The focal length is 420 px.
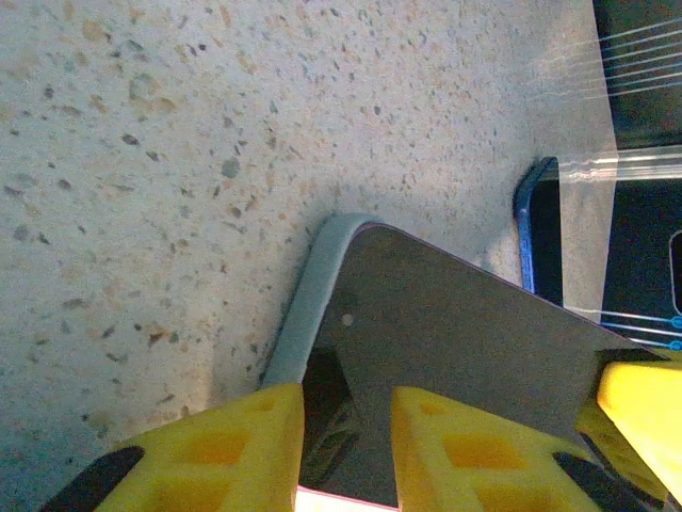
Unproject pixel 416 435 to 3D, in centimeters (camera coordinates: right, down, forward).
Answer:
(1.2, 2.9, 6.6)

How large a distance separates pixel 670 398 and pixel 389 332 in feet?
0.314

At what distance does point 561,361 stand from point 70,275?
145 mm

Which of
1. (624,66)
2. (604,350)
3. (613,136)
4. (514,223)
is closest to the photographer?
(604,350)

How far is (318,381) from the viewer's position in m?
0.100

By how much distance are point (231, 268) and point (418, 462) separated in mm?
57

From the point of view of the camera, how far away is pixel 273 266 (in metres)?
0.105

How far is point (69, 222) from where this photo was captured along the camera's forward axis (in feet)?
0.227

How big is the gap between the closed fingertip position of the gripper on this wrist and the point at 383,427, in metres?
0.023

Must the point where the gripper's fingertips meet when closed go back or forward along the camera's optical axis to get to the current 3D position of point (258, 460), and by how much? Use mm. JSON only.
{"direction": "back", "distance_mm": 33}

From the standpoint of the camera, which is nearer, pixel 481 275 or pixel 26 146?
pixel 26 146

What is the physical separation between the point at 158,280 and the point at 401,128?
10.1 cm

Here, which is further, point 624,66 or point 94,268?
point 624,66

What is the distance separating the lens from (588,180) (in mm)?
454

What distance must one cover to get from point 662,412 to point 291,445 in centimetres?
12.3

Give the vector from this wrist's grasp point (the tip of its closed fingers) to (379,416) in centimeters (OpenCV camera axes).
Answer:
(0.9, 0.8, 1.6)

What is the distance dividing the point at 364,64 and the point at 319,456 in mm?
112

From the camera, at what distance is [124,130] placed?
7.5 centimetres

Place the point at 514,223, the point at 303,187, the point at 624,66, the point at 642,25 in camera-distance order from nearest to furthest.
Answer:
the point at 303,187 → the point at 514,223 → the point at 642,25 → the point at 624,66

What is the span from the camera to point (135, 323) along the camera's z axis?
0.259 ft

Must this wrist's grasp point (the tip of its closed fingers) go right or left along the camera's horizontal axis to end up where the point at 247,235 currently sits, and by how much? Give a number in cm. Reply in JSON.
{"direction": "left", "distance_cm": 2.3}

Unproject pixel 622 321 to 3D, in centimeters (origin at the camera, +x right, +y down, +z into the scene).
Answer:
(43.9, 10.3, 63.9)

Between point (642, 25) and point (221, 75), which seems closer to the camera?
point (221, 75)

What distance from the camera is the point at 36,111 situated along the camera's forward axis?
6.5cm

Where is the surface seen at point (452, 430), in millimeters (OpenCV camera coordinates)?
(19, 29, 69)

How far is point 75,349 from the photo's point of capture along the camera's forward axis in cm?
7.1

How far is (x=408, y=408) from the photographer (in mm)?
76
